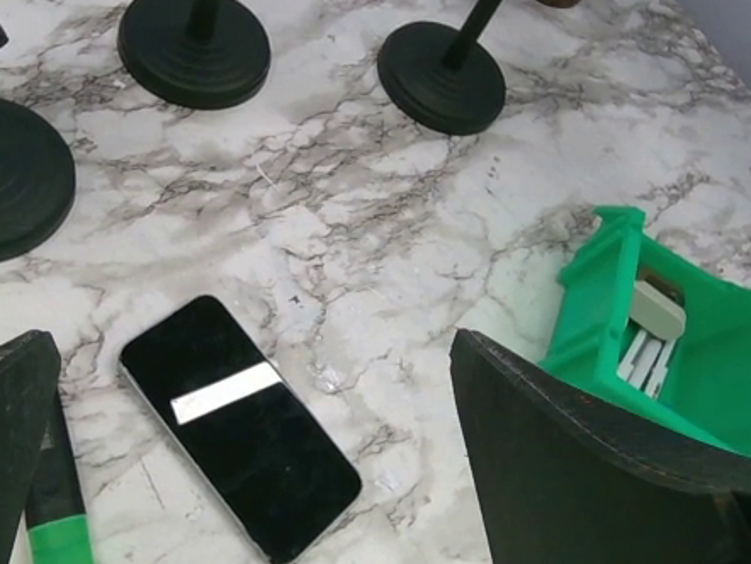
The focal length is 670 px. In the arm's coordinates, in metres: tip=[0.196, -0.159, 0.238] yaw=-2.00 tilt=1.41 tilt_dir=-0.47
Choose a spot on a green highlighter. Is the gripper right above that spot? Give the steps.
Green highlighter: pixel (58, 525)
Spot straight below the gripper: (148, 517)
Error right in the image ~ -0.042 m
Error up in the image ~ -0.008 m
Image right, in the arm's axes = (cos(yaw), sin(yaw)) = (cos(-2.00), sin(-2.00)) = (-0.416, -0.909)
Image up, in the arm's axes = (-sin(yaw), cos(yaw)) = (0.909, -0.416)
Move = error right * image right + error up * image up = -0.042 * (-0.416, -0.909) + (-0.008) * (0.909, -0.416) = (0.010, 0.042) m
Goal = tip + move = (0.196, -0.159) + (0.010, 0.042) = (0.206, -0.117) m
Distance to move = sqrt(0.010**2 + 0.042**2) = 0.043 m
Lined up (within 0.02 m)? 0.043 >= 0.02, so no
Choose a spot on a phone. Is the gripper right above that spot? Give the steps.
Phone: pixel (262, 449)
Spot straight below the gripper: (148, 517)
Error right in the image ~ 0.058 m
Error up in the image ~ 0.037 m
Image right, in the arm's axes = (cos(yaw), sin(yaw)) = (cos(-2.00), sin(-2.00)) = (-0.416, -0.909)
Image up, in the arm's axes = (-sin(yaw), cos(yaw)) = (0.909, -0.416)
Move = error right * image right + error up * image up = 0.058 * (-0.416, -0.909) + 0.037 * (0.909, -0.416) = (0.010, -0.068) m
Goal = tip + move = (0.196, -0.159) + (0.010, -0.068) = (0.206, -0.227) m
Distance to move = sqrt(0.010**2 + (-0.068)**2) = 0.069 m
Lined up (within 0.02 m)? 0.069 >= 0.02, so no
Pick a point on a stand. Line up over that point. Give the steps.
Stand: pixel (194, 45)
Spot straight below the gripper: (148, 517)
Error right in the image ~ -0.002 m
Error up in the image ~ 0.316 m
Image right, in the arm's axes = (cos(yaw), sin(yaw)) = (cos(-2.00), sin(-2.00)) = (-0.416, -0.909)
Image up, in the arm's axes = (-sin(yaw), cos(yaw)) = (0.909, -0.416)
Move = error right * image right + error up * image up = -0.002 * (-0.416, -0.909) + 0.316 * (0.909, -0.416) = (0.288, -0.130) m
Goal = tip + move = (0.196, -0.159) + (0.288, -0.130) = (0.484, -0.289) m
Distance to move = sqrt(0.288**2 + (-0.130)**2) = 0.316 m
Lined up already (within 0.02 m)? 0.316 >= 0.02, so no
